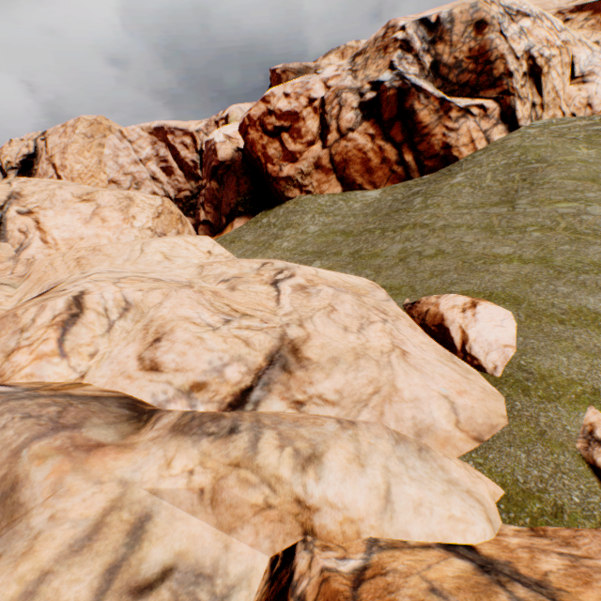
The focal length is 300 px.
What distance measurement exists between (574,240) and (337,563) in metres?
14.2

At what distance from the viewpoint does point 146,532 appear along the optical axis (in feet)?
13.0

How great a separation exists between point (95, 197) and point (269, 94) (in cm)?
1927

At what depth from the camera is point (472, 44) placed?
26094 mm

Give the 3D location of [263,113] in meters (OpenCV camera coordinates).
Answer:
(-3.81, -19.26, 30.89)

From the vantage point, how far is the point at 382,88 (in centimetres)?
2653

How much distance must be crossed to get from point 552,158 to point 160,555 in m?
26.9

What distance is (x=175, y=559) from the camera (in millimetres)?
3801

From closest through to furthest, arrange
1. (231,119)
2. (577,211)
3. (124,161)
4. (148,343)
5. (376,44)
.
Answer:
(148,343) < (577,211) < (376,44) < (231,119) < (124,161)

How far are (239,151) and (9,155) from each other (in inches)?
2186

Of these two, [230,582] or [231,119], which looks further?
[231,119]

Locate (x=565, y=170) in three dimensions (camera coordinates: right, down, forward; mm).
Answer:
(15435, -7567, 17484)

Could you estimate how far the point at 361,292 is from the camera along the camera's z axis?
11.7 m

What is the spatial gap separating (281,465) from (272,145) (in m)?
33.7

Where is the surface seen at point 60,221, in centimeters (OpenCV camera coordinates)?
(-1829, -605, 2291)

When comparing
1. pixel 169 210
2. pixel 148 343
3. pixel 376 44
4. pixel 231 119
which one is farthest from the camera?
pixel 231 119

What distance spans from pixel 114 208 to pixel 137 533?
25686 mm

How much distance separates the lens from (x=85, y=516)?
153 inches

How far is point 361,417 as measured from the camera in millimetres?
6648

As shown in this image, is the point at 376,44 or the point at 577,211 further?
the point at 376,44

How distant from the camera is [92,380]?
7152 mm

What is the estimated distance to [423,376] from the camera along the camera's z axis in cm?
709

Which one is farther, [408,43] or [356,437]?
[408,43]
